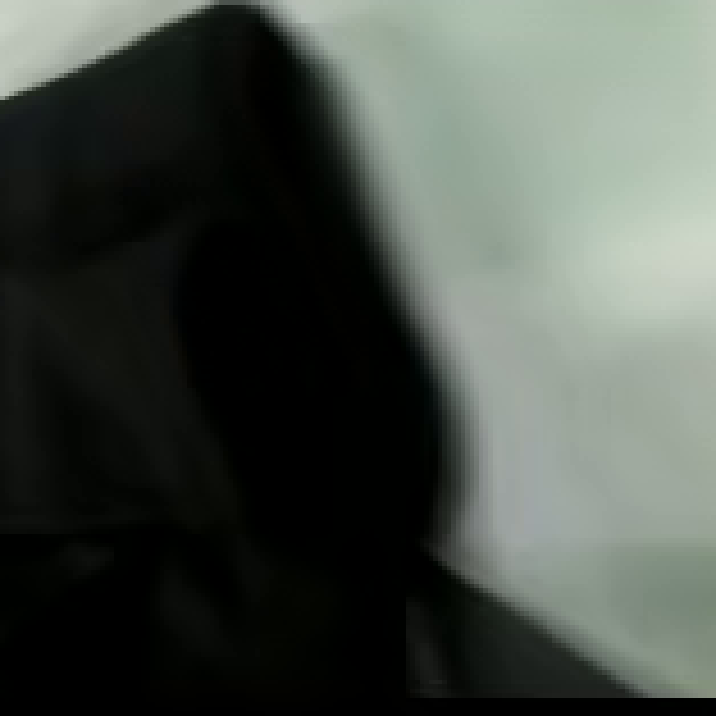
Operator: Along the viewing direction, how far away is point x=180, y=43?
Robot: 6.1 in.
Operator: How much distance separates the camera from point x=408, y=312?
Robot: 6.0 in.
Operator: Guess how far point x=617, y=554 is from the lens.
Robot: 6.1 in.
